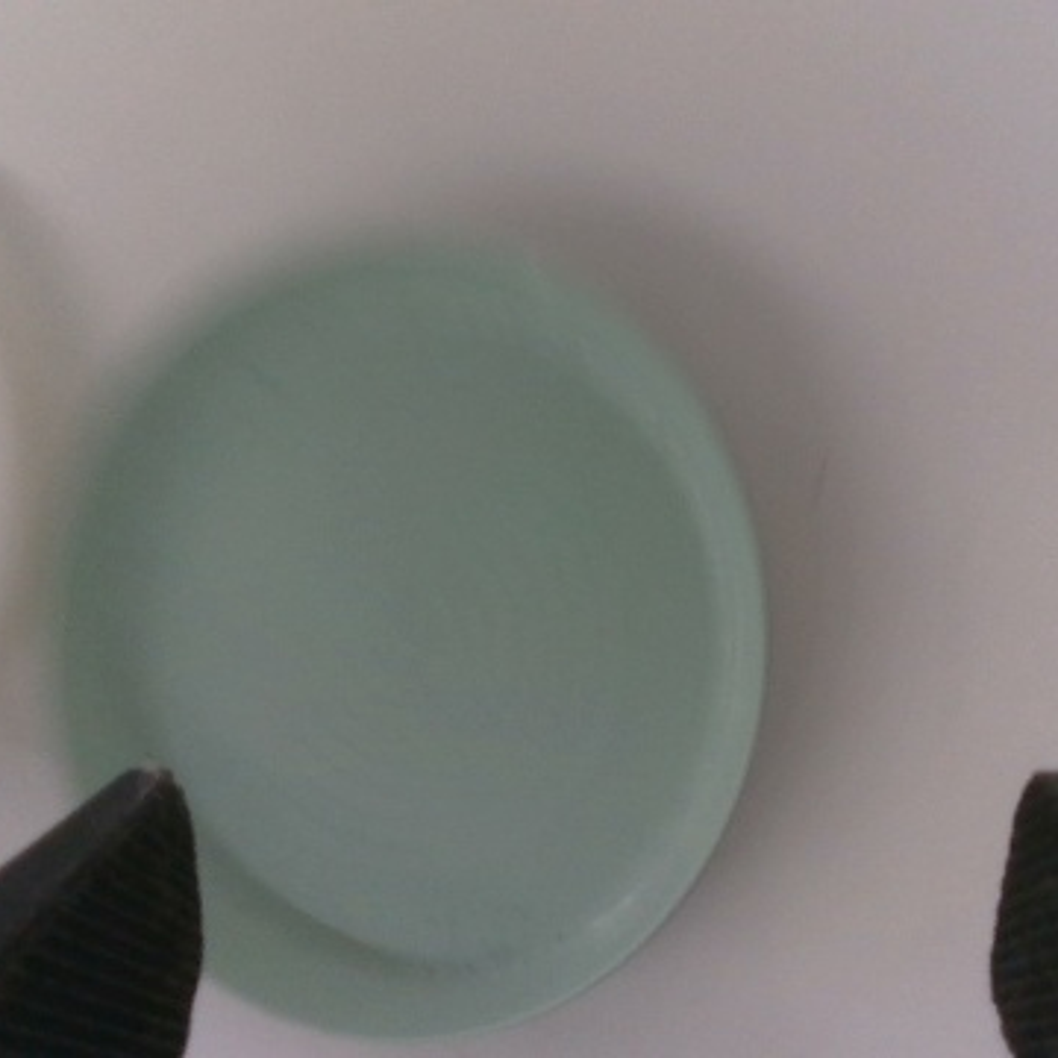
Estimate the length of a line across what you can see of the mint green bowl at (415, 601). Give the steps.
Real size ≈ 18.0 cm
Opposite edges: (63, 643), (762, 643)
Size in the image = 762 - 63 = 699 px
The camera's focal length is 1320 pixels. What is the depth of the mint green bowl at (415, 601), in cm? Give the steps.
Distance = focal length * real size / size in the image = 1320 * 18.0 / 699 = 34.0 cm
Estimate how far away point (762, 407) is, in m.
0.307
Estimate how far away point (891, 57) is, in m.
0.301
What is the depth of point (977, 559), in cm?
29.3
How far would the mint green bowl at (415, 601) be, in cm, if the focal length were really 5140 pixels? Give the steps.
Distance = focal length * real size / size in the image = 5140 * 18.0 / 699 = 132.4 cm
